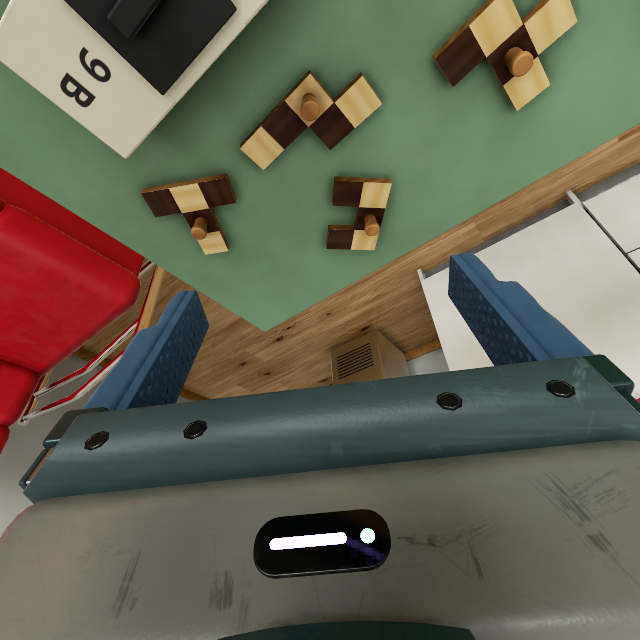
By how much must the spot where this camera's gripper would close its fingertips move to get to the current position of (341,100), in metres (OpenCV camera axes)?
(0.017, -0.174, 0.145)

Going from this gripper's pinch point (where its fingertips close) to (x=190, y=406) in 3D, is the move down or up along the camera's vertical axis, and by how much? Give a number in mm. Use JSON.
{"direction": "down", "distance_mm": 31}

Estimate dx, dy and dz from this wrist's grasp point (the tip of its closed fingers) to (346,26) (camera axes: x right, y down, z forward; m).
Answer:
(0.019, -0.211, 0.113)

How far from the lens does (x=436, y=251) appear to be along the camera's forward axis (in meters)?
1.504

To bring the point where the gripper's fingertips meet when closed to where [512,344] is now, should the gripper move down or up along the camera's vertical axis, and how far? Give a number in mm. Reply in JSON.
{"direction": "down", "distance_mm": 20}

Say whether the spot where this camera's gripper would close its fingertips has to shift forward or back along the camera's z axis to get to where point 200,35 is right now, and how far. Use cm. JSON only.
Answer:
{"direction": "forward", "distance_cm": 6.0}

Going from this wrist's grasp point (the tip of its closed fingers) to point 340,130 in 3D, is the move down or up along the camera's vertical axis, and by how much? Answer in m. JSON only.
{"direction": "up", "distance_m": 0.159}

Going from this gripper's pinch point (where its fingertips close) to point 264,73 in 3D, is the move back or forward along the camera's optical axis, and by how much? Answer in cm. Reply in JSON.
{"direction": "forward", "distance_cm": 13.4}

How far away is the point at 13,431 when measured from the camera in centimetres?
151.5

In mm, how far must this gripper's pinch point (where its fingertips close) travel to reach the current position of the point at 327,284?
335

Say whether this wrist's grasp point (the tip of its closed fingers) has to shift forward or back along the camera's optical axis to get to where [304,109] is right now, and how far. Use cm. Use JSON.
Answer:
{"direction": "forward", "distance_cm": 12.9}

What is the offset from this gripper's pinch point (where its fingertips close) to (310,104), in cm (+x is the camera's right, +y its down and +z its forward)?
(-0.9, -16.0, 12.6)

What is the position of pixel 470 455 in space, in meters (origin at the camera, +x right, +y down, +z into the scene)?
(0.025, 0.023, 0.061)

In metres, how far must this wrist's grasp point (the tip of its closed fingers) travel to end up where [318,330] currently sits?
1.722

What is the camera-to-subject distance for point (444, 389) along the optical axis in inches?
2.85

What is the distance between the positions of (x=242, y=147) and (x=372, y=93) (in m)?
0.123

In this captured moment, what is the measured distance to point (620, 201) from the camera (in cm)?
116.0

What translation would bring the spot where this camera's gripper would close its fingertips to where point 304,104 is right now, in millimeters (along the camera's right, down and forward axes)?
(-14, -160, 127)

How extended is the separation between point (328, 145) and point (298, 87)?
5.5 centimetres

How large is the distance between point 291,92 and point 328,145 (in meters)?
0.055
